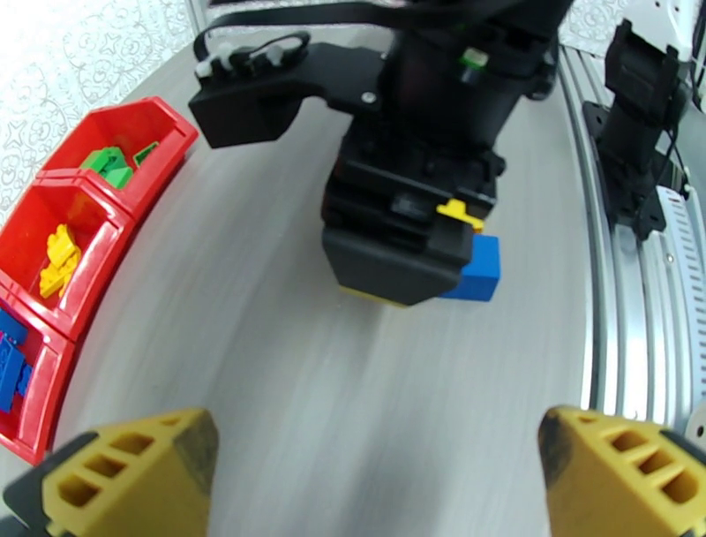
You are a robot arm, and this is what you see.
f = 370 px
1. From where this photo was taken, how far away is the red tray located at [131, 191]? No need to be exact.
About 275 millimeters.
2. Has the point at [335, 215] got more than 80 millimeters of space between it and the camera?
Yep.
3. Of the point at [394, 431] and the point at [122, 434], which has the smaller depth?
The point at [122, 434].
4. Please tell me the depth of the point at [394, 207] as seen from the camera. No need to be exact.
About 133 millimeters.
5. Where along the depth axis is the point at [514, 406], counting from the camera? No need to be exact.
About 199 millimeters.
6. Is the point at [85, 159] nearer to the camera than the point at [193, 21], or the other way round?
The point at [85, 159].
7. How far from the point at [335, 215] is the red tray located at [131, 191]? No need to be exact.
About 245 millimeters.
